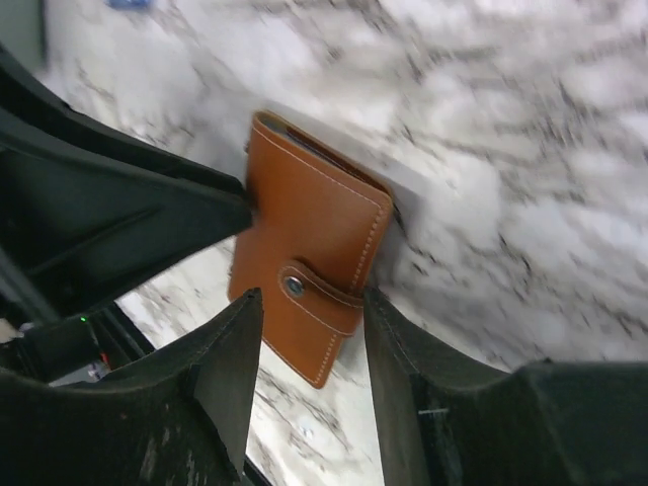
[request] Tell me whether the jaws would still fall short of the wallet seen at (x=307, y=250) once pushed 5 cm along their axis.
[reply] no
